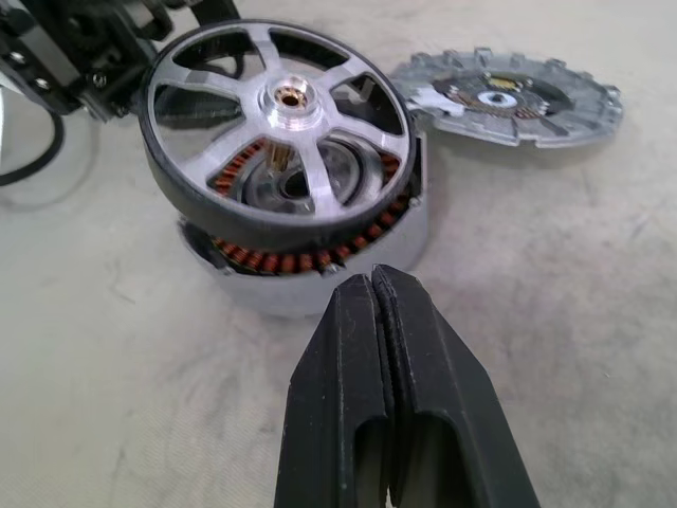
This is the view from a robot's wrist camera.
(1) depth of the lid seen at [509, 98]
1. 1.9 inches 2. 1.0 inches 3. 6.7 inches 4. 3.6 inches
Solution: 3.
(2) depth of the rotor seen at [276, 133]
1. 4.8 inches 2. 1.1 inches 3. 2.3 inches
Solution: 1.
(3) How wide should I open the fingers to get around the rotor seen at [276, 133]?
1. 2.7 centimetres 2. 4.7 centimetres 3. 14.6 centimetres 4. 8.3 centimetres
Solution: 4.
